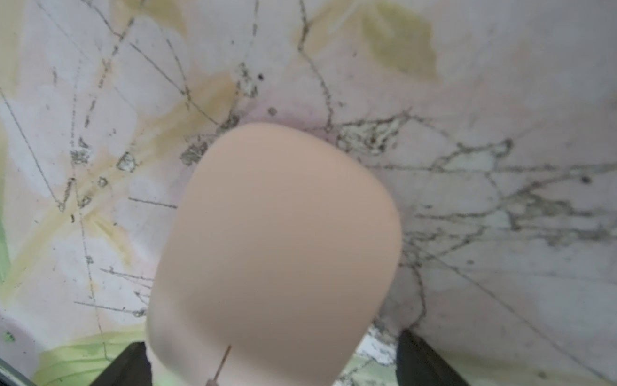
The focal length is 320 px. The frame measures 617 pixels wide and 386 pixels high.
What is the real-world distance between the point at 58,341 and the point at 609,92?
0.723 feet

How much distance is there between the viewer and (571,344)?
0.295 feet

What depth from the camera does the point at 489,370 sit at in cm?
9.8

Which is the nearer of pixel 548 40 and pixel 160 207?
pixel 548 40

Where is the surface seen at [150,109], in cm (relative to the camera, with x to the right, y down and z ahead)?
(-4.9, -2.4, 9.1)

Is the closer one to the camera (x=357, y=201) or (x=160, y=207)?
(x=357, y=201)

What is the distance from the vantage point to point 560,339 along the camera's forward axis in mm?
90

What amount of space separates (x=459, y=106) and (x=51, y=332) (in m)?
0.20

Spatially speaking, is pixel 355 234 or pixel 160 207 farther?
pixel 160 207

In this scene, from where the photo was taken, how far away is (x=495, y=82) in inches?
2.83

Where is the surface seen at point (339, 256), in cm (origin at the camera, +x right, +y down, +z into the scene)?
(0.6, 1.3, 7.4)

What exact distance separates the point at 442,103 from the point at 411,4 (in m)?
0.02

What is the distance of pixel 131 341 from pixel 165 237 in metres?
0.06

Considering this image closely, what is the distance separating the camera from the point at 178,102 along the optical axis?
8.8 centimetres

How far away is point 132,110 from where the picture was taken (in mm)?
93

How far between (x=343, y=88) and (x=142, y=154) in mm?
67

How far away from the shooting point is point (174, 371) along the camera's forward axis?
89mm

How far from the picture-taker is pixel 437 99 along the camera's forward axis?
7.5cm

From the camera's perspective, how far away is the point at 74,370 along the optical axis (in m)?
0.15

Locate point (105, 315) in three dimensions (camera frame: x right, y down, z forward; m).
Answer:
(-0.090, 0.051, 0.133)

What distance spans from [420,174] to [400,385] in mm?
62
